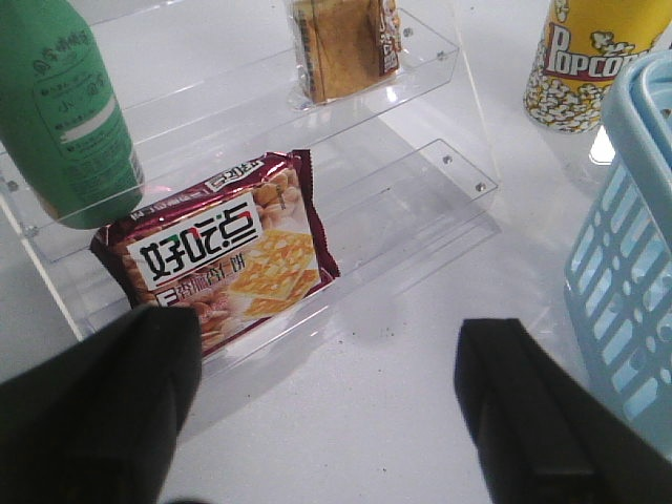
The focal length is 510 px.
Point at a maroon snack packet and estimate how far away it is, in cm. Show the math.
Location: (232, 249)
Edges: (130, 303), (315, 211)
Span in pixels = sqrt((315 - 130)^2 + (303 - 211)^2) = 207 px
Real span ≈ 13.7 cm
Depth = focal length * real span / span in pixels = 510 * 13.7 / 207 = 33.8 cm
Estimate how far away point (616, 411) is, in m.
0.35
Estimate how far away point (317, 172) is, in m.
0.52
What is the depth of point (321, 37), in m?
0.37
